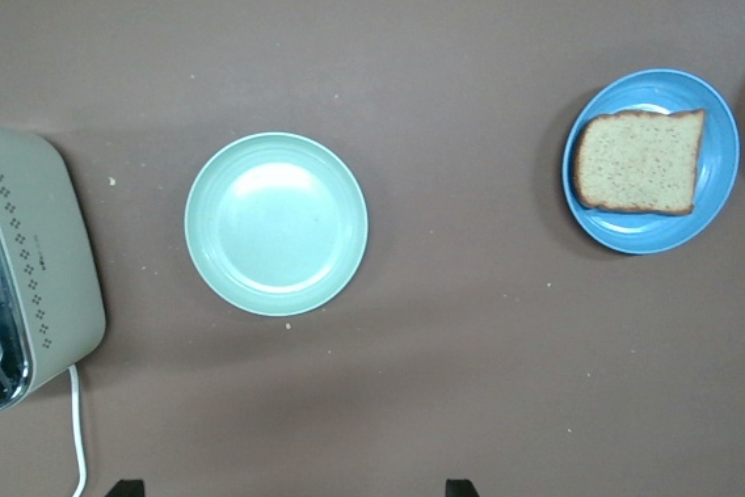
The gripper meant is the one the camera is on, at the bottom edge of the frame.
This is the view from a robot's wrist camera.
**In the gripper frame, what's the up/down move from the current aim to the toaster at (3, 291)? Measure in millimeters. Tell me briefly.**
46 millimeters up in the wrist view.

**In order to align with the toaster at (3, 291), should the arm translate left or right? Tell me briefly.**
Confirmed: left.

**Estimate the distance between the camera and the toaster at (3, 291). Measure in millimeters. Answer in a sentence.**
That's 401 millimeters.

